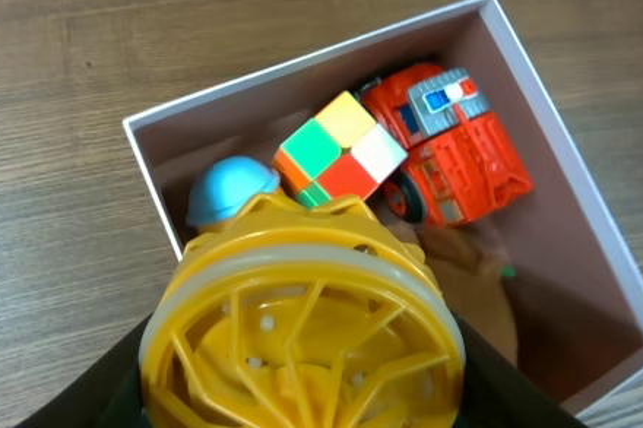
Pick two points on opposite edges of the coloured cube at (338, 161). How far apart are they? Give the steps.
Real size ≈ 4.6 cm
Edges: (302, 125), (371, 194)
Size in the image = √((371 - 302)² + (194 - 125)²) = 98 px
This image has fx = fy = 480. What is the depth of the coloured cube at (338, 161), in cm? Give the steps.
Distance from the camera = focal length × real size / size in the image = 480 × 4.6 / 98 = 22.5 cm
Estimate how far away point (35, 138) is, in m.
0.270
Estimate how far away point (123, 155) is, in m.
0.278
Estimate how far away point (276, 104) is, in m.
0.248
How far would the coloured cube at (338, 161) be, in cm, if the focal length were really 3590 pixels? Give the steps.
Distance from the camera = focal length × real size / size in the image = 3590 × 4.6 / 98 = 168.5 cm
